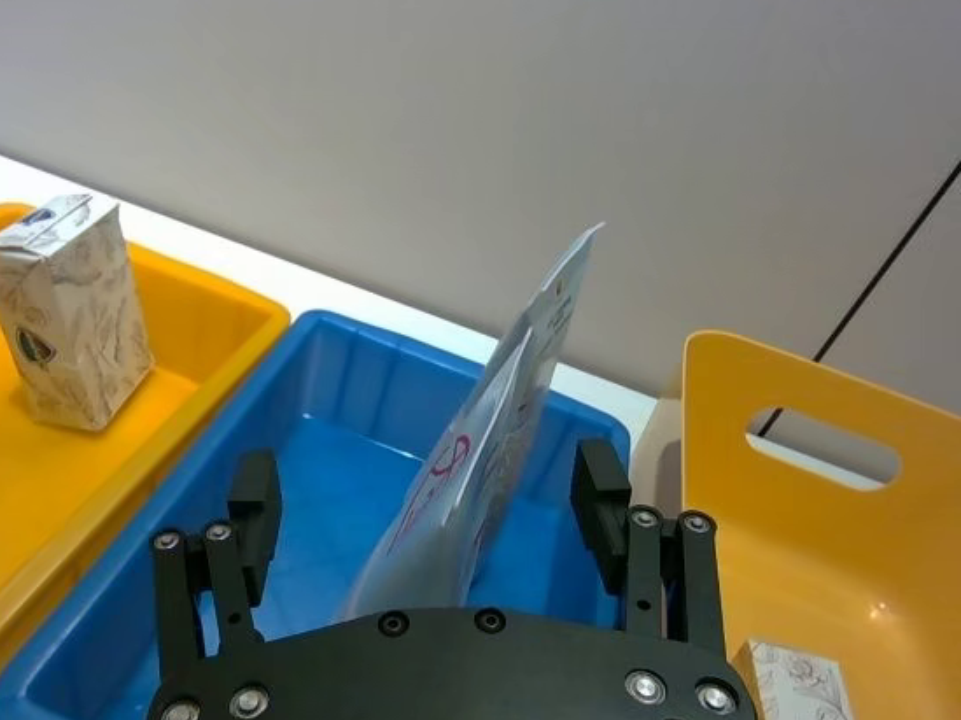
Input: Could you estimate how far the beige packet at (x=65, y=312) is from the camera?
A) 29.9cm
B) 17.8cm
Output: A) 29.9cm
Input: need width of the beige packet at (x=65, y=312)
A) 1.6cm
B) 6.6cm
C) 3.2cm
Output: B) 6.6cm
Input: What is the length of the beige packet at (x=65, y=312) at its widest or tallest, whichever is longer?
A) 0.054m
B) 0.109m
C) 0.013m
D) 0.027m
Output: B) 0.109m
